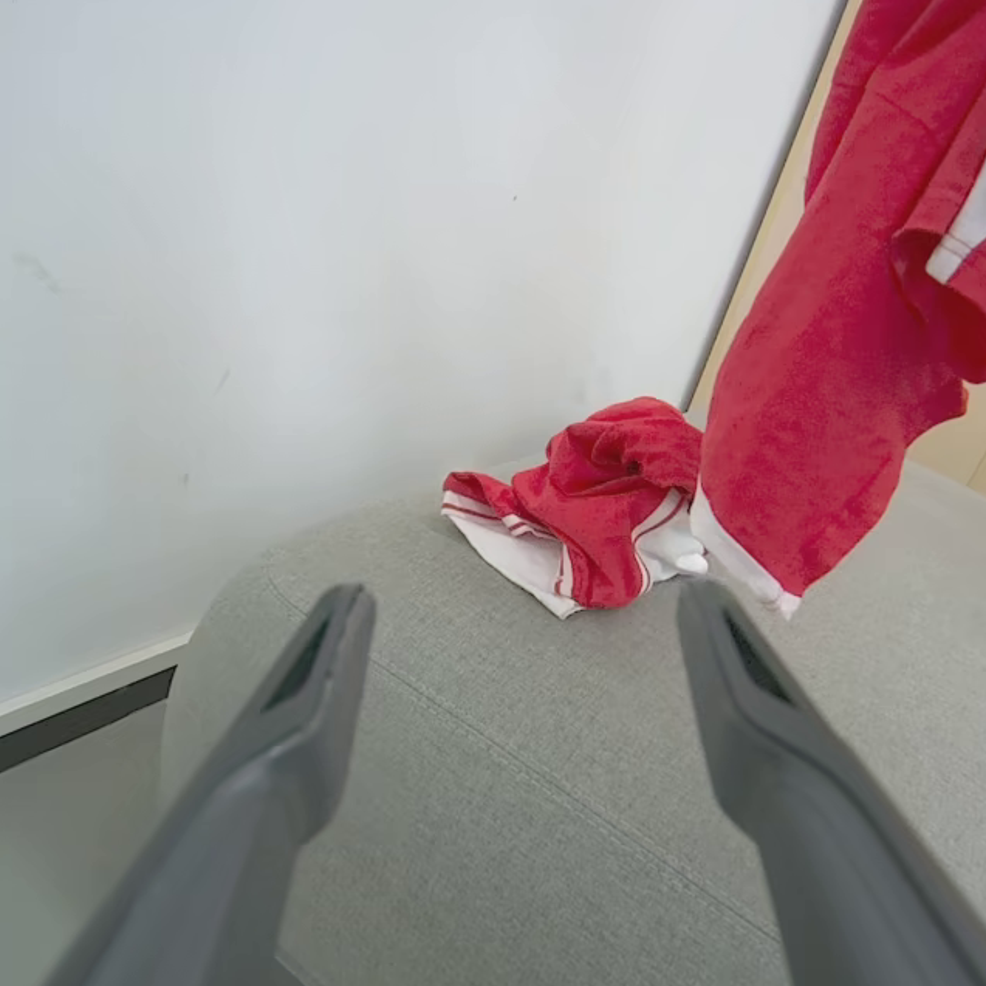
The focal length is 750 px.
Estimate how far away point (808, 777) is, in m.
0.07
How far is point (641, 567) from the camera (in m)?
0.48
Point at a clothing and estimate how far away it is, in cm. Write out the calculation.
Pixel: (579, 528)
Endpoints: (555, 435), (625, 603)
Size in pixels = sqrt((625 - 555)^2 + (603 - 435)^2) = 182 px
True size: about 12.1 cm
Distance = focal length * true size / size in pixels = 750 * 12.1 / 182 = 49.9 cm
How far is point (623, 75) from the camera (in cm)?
94.3
